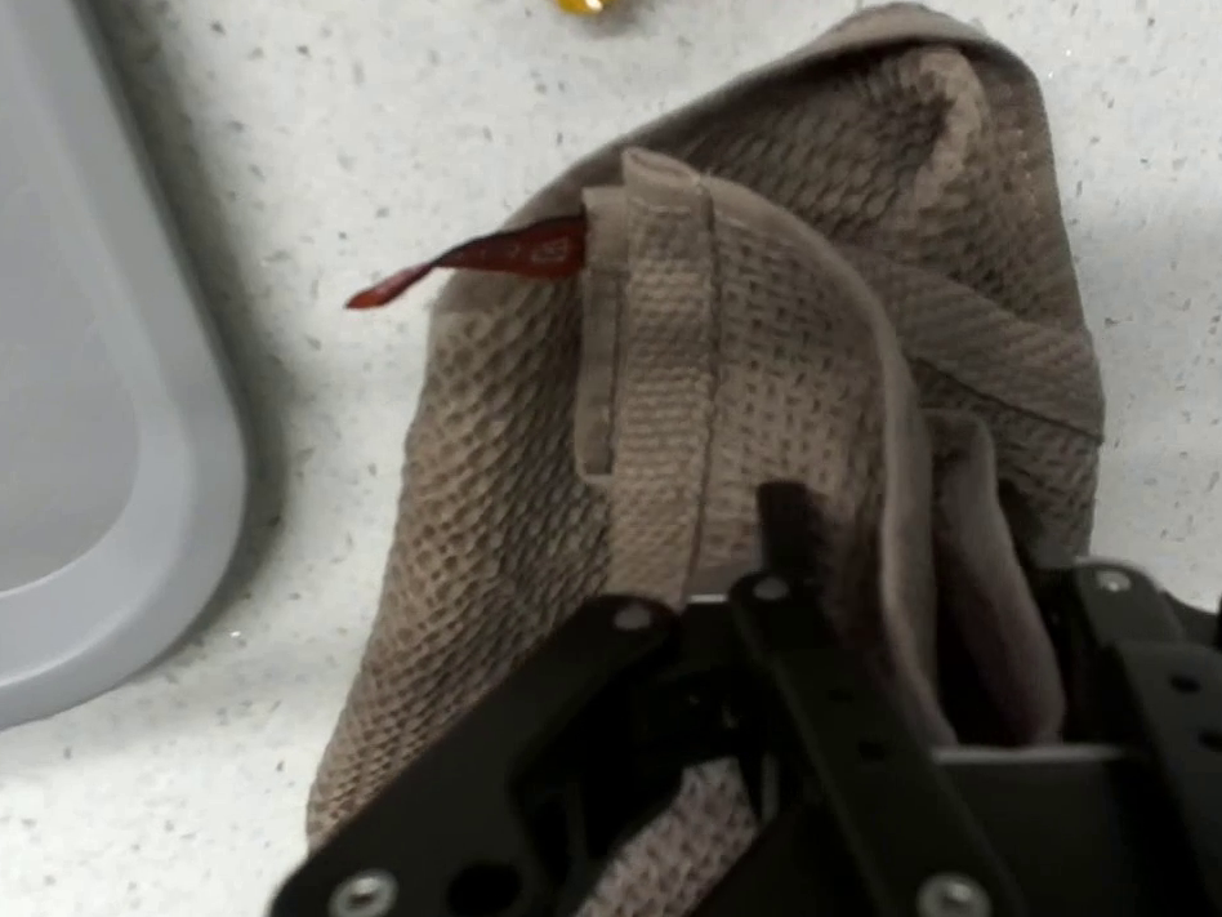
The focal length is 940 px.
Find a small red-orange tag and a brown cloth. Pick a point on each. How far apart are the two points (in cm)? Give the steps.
Small red-orange tag: at (535, 250), depth ≈ 14.6 cm
Brown cloth: at (816, 332), depth ≈ 15.2 cm
Offset across the image ≈ 4.6 cm
Depth offset = 15.2 - 14.6 = 0.6 cm
Straight-line distance = sqrt(offset across the image^2 + depth offset^2) = sqrt(4.6^2 + 0.6^2) = 4.6 cm
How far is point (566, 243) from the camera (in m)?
0.147
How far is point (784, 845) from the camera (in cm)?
8.3
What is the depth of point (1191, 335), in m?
0.235
